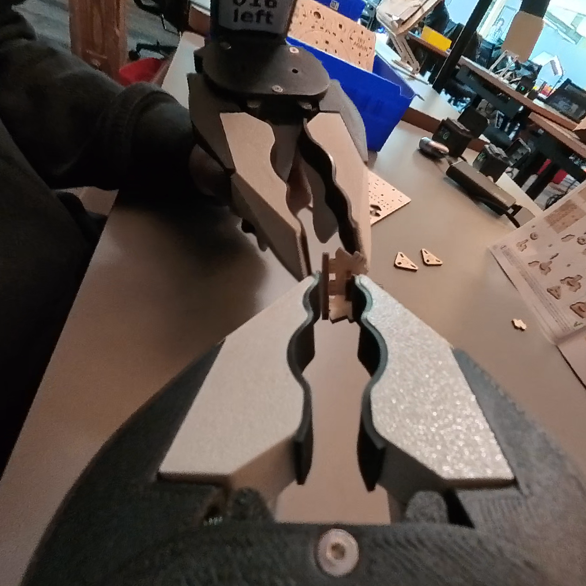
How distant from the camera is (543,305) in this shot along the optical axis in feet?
1.266

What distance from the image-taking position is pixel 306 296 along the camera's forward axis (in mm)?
116

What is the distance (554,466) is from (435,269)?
14.05 inches

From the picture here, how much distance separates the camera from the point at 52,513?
0.151 metres

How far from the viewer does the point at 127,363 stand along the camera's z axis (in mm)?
206

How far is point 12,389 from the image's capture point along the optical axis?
0.608 ft

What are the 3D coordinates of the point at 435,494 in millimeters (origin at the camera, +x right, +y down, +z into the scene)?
(25, 34, 56)

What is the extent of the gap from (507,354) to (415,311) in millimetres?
102

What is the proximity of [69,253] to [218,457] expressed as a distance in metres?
0.223

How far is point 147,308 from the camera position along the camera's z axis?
0.773 feet

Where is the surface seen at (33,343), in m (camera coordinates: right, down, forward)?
(-0.132, 0.028, 0.204)

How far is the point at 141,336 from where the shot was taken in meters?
0.221

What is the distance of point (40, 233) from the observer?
23.3cm

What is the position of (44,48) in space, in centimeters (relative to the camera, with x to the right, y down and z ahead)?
(-17.1, -17.1, 28.6)

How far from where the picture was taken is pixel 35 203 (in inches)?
9.32

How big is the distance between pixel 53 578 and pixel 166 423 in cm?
2.7
